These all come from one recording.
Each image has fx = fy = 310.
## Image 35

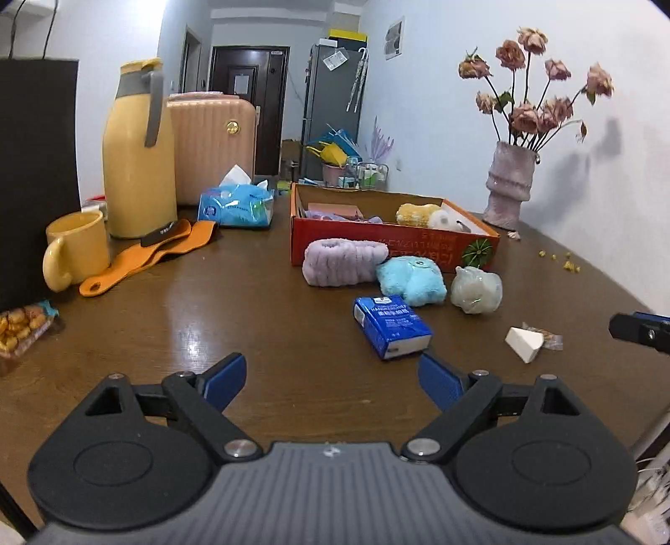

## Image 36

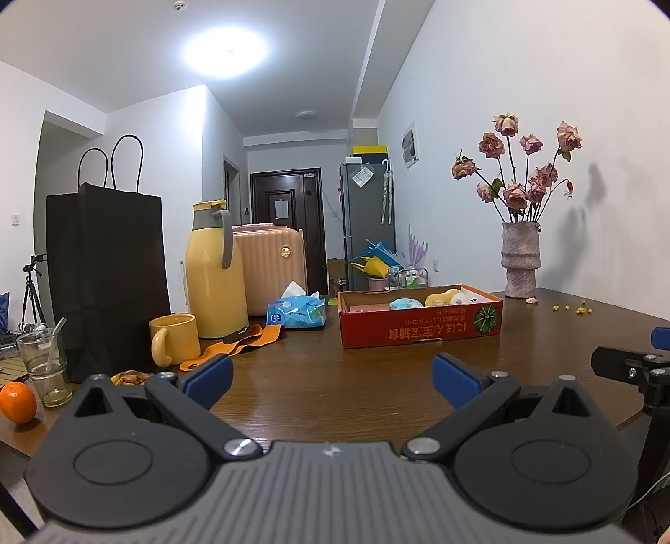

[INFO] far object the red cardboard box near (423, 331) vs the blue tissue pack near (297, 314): blue tissue pack
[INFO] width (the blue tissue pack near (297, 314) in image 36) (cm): 7.8
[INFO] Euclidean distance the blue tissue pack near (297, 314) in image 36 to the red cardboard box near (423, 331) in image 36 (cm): 29.1
